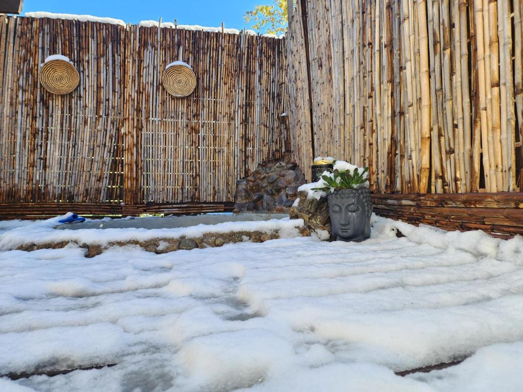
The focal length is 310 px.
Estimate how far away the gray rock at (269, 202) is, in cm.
518.8
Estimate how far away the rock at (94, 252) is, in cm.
209.4
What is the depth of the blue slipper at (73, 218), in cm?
344.3
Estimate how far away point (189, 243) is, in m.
2.24
